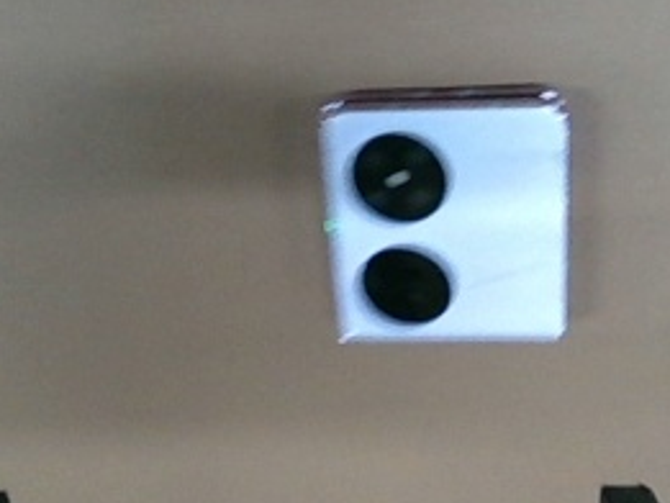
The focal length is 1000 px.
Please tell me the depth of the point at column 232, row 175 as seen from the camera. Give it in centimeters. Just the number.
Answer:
33.9
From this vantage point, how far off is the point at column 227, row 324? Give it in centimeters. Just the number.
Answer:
37.1
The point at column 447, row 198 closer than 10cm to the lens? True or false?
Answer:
False.
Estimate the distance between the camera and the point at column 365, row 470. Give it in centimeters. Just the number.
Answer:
39.7
